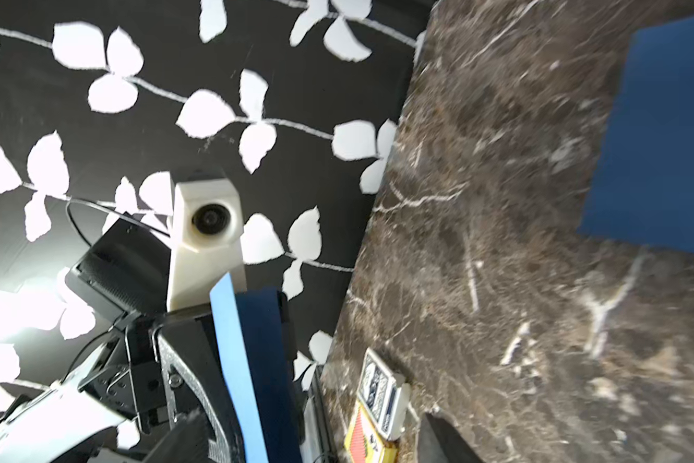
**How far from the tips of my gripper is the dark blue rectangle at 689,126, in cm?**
About 25 cm

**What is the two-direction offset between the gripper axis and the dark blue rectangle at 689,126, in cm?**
20 cm right, 5 cm up

